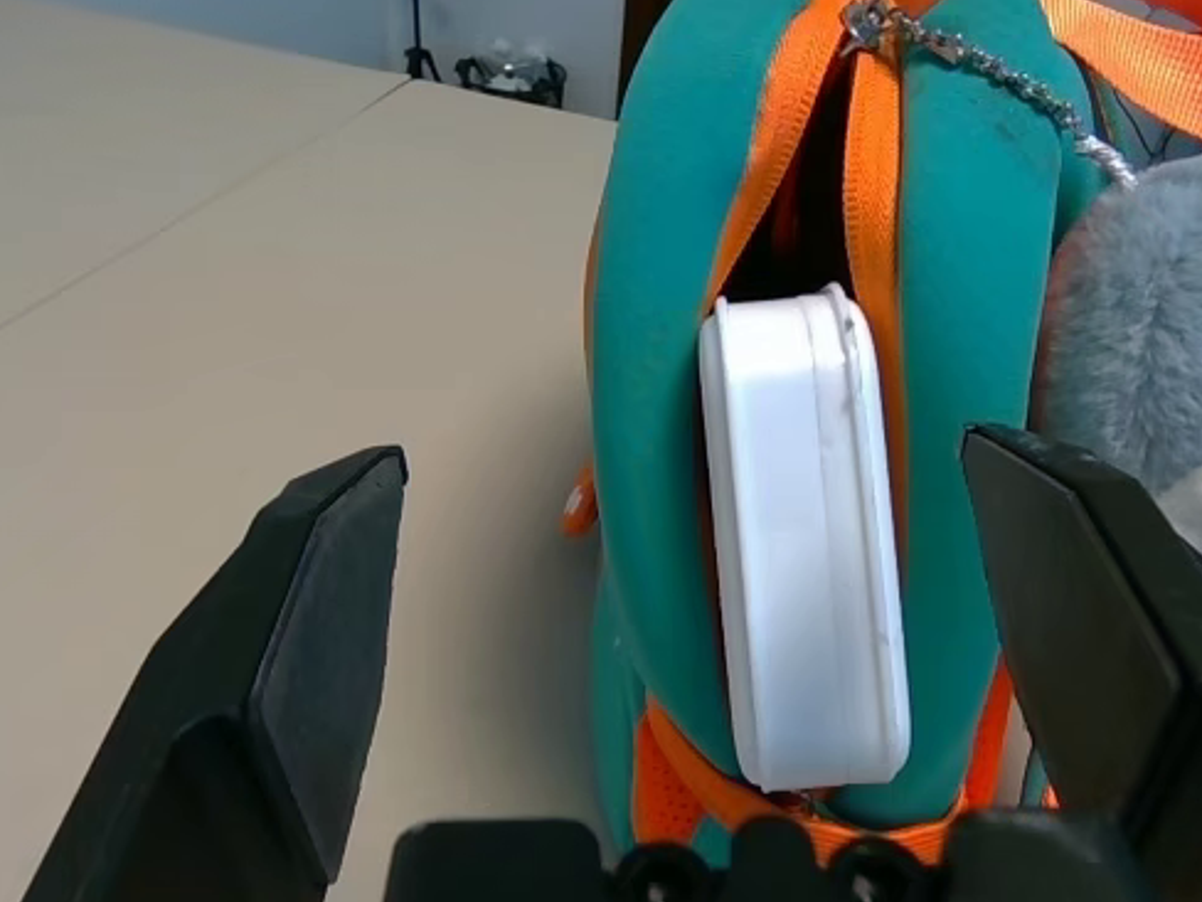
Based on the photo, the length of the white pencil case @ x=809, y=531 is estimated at 83 millimeters.
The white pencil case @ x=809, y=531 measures 28 millimeters across.
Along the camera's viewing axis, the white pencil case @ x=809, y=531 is 157 millimeters out.
